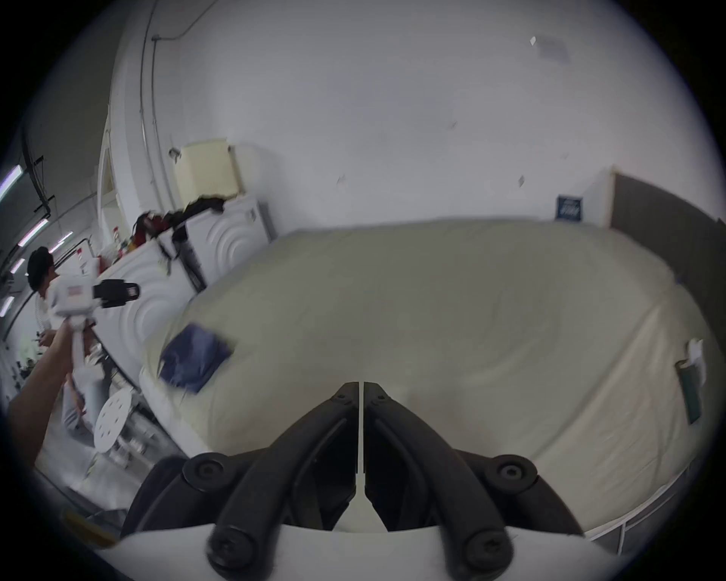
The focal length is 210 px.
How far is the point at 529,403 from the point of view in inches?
8.65

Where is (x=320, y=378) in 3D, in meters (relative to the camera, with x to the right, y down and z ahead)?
(-0.074, 0.151, 0.349)

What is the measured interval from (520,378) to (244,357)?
1.762ft

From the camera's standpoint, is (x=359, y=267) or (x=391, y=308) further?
(x=359, y=267)

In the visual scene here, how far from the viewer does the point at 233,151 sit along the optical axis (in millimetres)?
1210

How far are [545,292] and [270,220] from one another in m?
1.643

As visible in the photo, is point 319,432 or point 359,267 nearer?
point 319,432

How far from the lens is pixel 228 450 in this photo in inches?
9.35

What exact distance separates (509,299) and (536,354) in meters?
0.159

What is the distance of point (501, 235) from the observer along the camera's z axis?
0.690m

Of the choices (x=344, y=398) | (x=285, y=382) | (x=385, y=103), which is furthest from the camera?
(x=385, y=103)

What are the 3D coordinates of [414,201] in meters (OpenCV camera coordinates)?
(0.275, -0.474, 1.058)

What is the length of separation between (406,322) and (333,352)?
156 mm

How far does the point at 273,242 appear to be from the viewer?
1211mm

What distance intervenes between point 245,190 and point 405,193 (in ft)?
3.956

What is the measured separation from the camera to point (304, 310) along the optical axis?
21.05 inches

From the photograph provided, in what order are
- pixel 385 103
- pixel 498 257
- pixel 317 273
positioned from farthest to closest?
pixel 385 103, pixel 317 273, pixel 498 257

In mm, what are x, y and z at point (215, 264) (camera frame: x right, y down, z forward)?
(-815, -144, 1003)

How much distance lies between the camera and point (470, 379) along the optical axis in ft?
0.939

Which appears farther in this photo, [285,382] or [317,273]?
[317,273]

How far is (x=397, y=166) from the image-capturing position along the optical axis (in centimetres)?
98.5

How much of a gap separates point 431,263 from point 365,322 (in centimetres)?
29.1

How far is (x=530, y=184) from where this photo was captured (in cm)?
77.6
